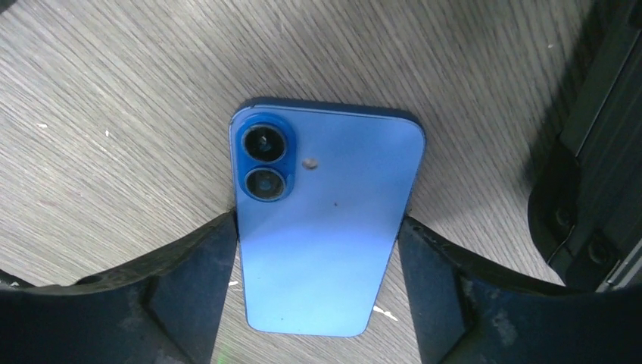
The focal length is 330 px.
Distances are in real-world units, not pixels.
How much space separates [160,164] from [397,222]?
0.331ft

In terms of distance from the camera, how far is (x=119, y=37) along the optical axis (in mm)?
104

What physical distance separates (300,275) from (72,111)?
115mm

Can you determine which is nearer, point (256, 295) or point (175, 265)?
point (175, 265)

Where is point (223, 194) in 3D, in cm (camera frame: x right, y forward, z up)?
(-4.3, 14.2, -0.5)

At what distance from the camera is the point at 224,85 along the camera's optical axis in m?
0.113

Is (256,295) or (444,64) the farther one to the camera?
(256,295)

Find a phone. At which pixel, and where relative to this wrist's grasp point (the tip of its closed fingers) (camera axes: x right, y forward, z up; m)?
(325, 227), offset (0.004, -0.009, -0.002)

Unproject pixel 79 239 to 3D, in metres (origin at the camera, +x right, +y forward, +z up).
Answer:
(-0.121, 0.162, -0.028)

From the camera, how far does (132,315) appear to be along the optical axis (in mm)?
67

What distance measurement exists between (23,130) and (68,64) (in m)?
0.039

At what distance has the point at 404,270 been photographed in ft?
0.444

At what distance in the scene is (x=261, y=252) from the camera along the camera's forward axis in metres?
0.150

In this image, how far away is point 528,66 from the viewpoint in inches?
4.21

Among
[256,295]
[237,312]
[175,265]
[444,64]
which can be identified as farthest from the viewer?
[237,312]

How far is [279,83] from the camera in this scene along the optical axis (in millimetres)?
112

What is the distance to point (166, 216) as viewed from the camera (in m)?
0.151

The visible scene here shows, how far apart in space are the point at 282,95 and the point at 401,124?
0.043m
